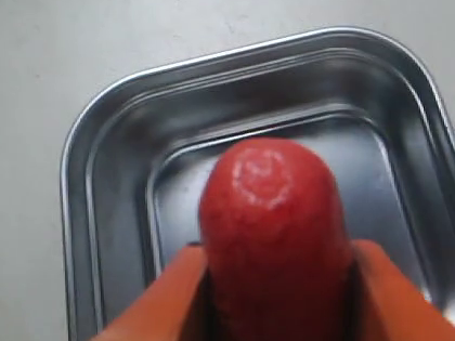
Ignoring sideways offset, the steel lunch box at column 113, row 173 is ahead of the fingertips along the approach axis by 11 centimeters.
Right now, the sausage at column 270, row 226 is 4 centimeters from the gripper tips.
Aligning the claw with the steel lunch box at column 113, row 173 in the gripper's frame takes 7 centimeters left and 2 centimeters down.
